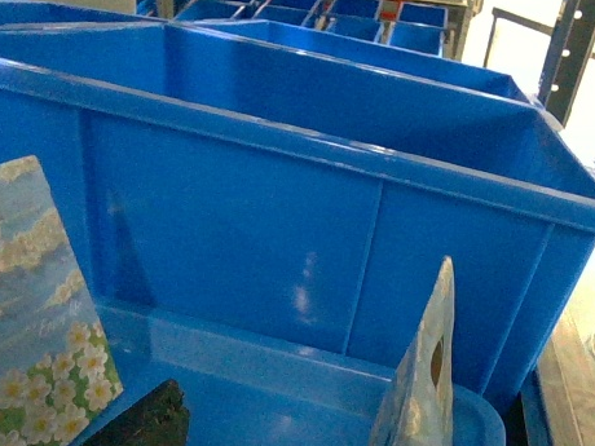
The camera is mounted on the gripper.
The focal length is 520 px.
<question>Which direction of camera yaw, right or left, would bring the flower gift bag near (23, 372) closer to the middle of the image?</question>
<answer>left</answer>
<question>Suppose another picture is butted against this photo's right edge. Is the flower gift bag near (23, 372) nearer that shared border than the opposite edge?</question>
<answer>no</answer>
